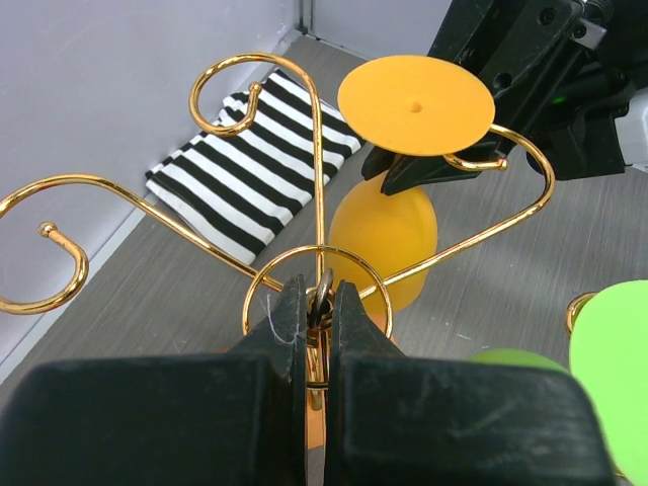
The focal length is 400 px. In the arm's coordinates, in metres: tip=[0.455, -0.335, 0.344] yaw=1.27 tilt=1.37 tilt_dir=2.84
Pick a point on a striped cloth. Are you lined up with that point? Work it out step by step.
Striped cloth: at (237, 187)
Spot straight below the gripper: (315, 400)
Offset right in the picture ~ -0.111 m
Offset up in the picture ~ 0.268 m
Picture right, in the arm's axes = (cos(yaw), sin(yaw)) = (cos(1.27), sin(1.27)) = (0.296, 0.955)
Picture up, in the arm's axes = (-sin(yaw), cos(yaw)) = (-0.955, 0.296)
Move = offset right * picture right + offset up * picture up = -0.111 * (0.296, 0.955) + 0.268 * (-0.955, 0.296) = (-0.289, -0.027) m
Target = tip + move = (0.455, -0.335) + (-0.289, -0.027) = (0.166, -0.362) m
Distance to move = sqrt((-0.289)**2 + (-0.027)**2) = 0.290 m
Lined up (within 0.02 m)? 0.290 >= 0.02, so no
